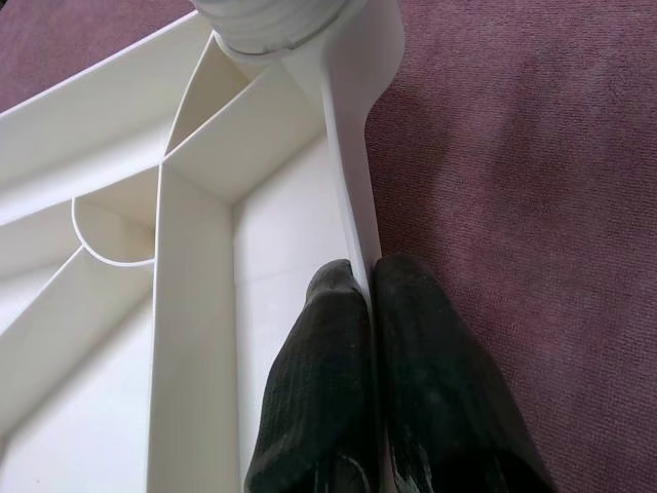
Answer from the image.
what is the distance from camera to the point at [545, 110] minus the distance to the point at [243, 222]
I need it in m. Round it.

about -0.03m

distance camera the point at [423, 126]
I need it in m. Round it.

about 0.16m

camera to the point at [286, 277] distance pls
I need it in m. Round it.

about 0.15m

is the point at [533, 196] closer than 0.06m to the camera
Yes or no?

no

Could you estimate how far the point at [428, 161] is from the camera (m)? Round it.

about 0.15m

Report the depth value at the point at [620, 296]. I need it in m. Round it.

about 0.11m

